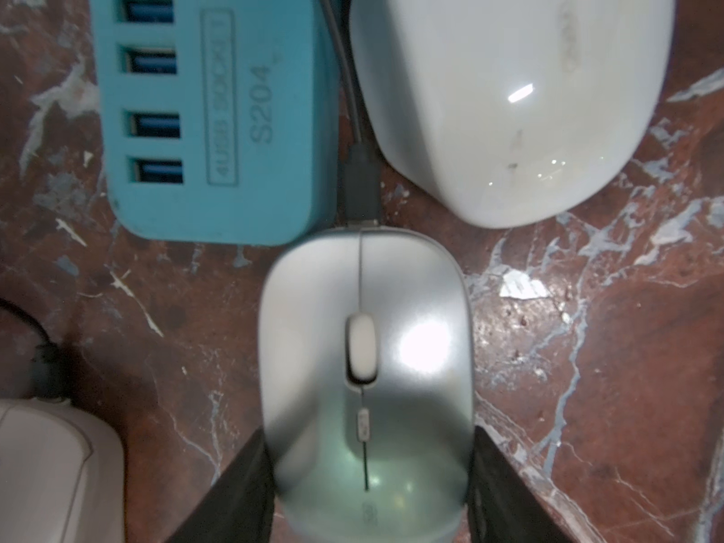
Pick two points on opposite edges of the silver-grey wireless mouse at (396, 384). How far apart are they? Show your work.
Physical size ≈ 5.3 cm
Opposite edges: (261, 386), (472, 384)
Size in pixels = √((472 - 261)² + (386 - 384)²) = 211 px
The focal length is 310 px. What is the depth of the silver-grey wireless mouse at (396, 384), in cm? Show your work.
Depth = focal length · physical size / size in pixels = 310 · 5.3 / 211 = 7.8 cm
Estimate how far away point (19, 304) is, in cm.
11.3
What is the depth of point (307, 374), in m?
0.076
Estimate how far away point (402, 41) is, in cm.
6.4
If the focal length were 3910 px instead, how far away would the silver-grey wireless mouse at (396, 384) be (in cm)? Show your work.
Depth = focal length · physical size / size in pixels = 3910 · 5.3 / 211 = 98.2 cm
